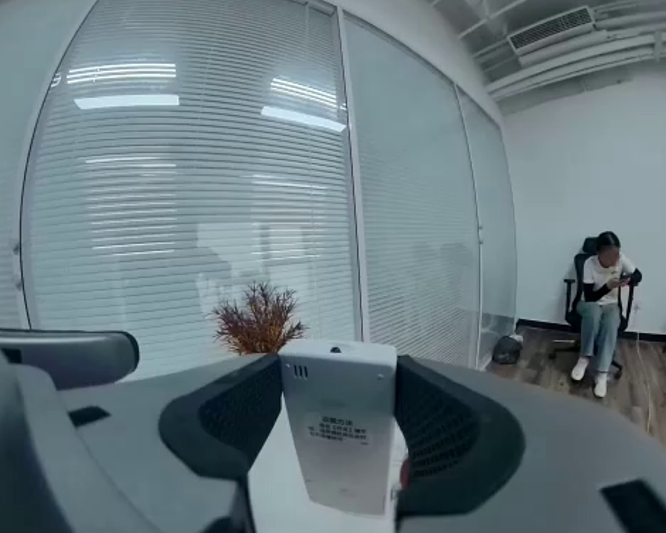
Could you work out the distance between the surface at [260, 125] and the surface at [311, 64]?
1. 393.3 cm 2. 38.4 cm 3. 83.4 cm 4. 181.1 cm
2
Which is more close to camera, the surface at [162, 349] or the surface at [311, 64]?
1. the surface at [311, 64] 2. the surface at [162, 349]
2
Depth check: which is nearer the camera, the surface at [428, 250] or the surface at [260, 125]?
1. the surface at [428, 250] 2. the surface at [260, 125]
2
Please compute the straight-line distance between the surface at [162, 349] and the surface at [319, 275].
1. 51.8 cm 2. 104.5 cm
1
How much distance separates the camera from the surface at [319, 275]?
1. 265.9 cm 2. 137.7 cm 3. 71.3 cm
3
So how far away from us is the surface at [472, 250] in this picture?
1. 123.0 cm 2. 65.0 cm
1
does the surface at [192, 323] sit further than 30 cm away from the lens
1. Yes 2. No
1
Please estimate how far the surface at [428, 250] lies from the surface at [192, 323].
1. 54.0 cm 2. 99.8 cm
2
